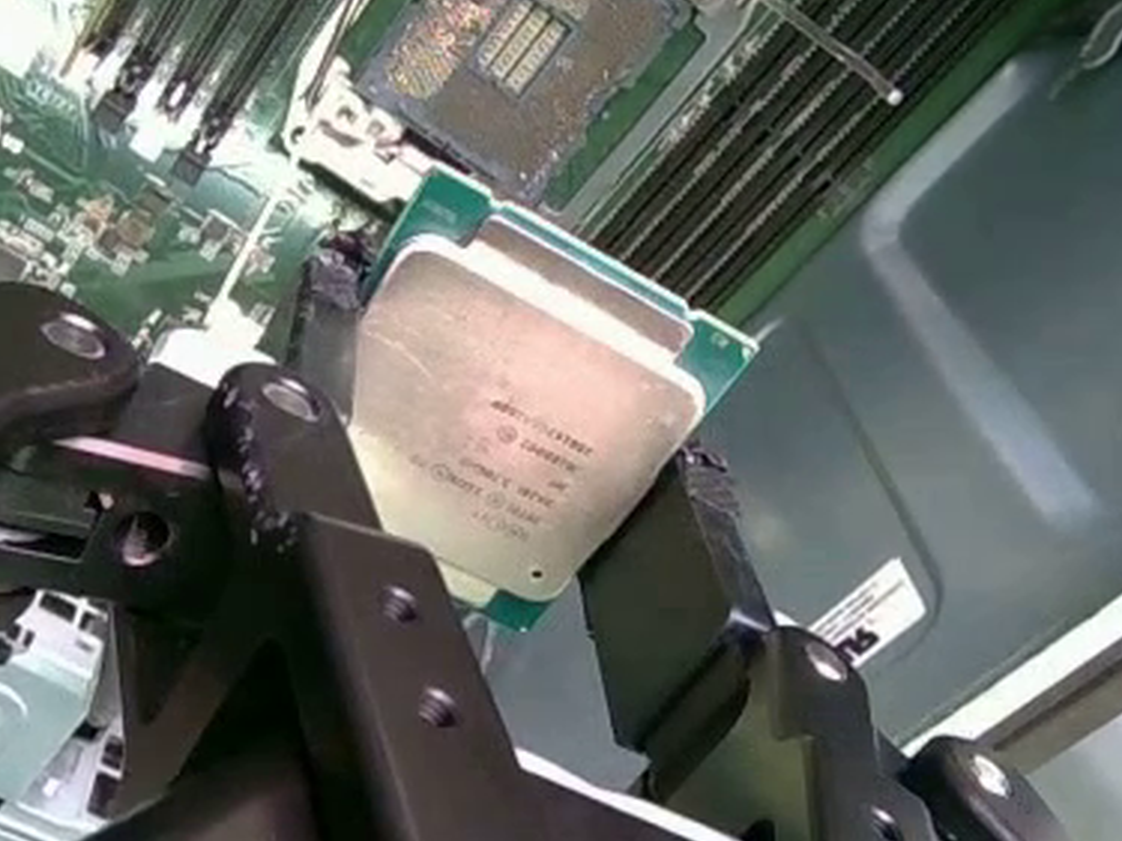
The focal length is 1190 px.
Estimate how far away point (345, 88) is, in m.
0.270
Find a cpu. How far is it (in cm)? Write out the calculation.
Pixel: (525, 411)
Opposite edges: (358, 323), (644, 492)
Size in the image = √((644 - 358)² + (492 - 323)²) = 332 px
True size ≈ 4.3 cm
Distance = focal length · true size / size in the image = 1190 · 4.3 / 332 = 15.4 cm
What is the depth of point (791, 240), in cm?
29.3
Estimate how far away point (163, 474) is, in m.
0.106
